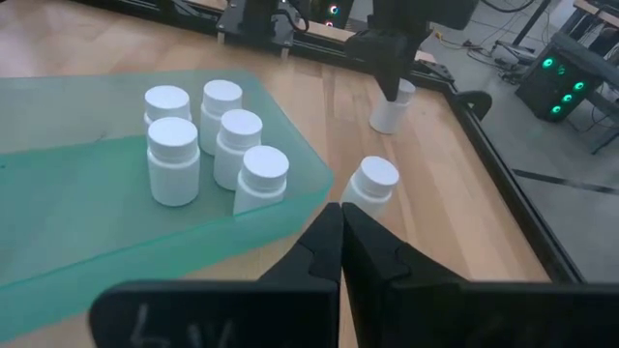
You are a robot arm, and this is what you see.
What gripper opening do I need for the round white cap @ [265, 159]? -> 3.4cm.
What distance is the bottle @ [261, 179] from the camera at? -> 23.9cm.
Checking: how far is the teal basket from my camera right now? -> 24.1cm.
